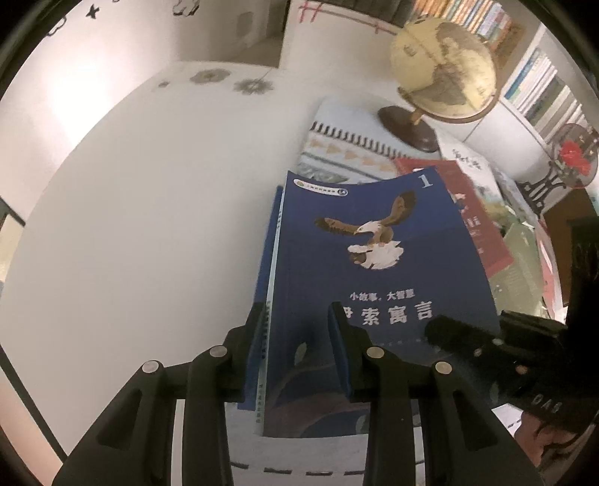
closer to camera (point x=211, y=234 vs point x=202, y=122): point x=211, y=234
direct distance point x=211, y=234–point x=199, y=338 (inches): 4.0
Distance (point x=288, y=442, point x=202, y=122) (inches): 16.3
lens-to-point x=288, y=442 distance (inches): 5.9
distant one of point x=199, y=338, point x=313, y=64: point x=313, y=64
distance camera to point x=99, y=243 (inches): 7.5
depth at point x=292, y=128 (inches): 12.3
